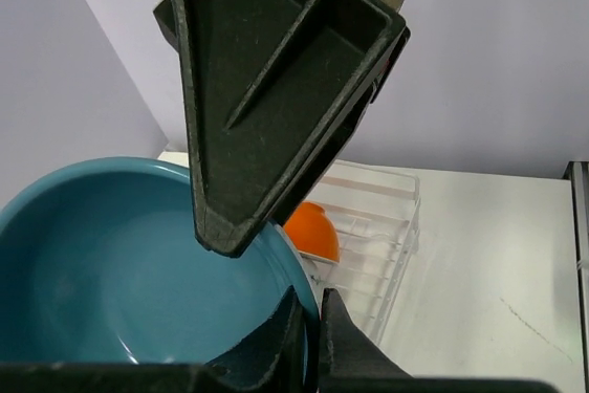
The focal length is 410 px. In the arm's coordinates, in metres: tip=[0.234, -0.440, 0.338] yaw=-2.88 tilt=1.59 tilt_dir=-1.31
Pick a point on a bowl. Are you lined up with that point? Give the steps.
Bowl: at (126, 266)
Spot straight below the gripper: (317, 296)
Gap right in the picture ≈ -0.079 m
Gap up in the picture ≈ 0.017 m
Picture right, in the arm's axes = (cos(yaw), sin(yaw)) = (cos(-2.88), sin(-2.88)) = (-0.966, -0.259)
Picture up, in the arm's axes = (-sin(yaw), cos(yaw)) = (0.259, -0.966)
Move = gap right * picture right + gap up * picture up = -0.079 * (-0.966, -0.259) + 0.017 * (0.259, -0.966) = (0.081, 0.004) m
New position = tip + move = (0.234, -0.440) + (0.081, 0.004) = (0.315, -0.436) m
Length of the move = sqrt(0.081^2 + 0.004^2) = 0.081 m
Lined up (within 0.02 m)? 0.081 >= 0.02, so no
